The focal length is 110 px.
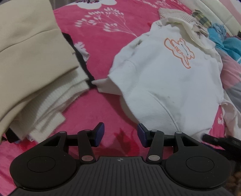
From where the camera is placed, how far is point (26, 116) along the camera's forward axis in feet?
0.434

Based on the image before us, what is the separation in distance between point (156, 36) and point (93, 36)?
0.214 meters

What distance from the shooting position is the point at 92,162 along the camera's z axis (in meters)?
0.061

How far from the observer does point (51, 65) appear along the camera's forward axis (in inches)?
5.40

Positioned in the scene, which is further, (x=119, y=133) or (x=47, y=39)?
(x=119, y=133)

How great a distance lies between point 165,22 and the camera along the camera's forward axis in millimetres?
390

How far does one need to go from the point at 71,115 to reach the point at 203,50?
63.1 centimetres

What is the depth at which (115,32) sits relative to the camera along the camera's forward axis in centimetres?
29.9

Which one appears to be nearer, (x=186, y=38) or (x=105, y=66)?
(x=105, y=66)

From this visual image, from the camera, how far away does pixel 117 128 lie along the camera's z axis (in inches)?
8.77

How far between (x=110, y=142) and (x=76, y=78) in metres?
0.137

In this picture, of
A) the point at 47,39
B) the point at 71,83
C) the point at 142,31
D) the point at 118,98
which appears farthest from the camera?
the point at 142,31

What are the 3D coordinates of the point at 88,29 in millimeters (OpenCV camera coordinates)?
(-100, -215, 274)

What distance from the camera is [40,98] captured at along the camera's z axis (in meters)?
0.146

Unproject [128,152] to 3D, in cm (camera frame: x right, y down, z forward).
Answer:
(1.3, 10.2, 21.5)

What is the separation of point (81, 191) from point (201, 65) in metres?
0.529

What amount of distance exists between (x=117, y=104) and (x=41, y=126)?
0.519 feet

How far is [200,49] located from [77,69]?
22.19 inches

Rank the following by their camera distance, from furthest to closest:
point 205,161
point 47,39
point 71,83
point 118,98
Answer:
point 118,98
point 71,83
point 47,39
point 205,161

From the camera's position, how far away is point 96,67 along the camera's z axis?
0.811ft

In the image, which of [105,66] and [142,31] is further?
[142,31]

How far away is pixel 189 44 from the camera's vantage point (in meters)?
0.401

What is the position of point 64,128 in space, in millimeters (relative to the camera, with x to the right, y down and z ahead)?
(-109, 51, 193)
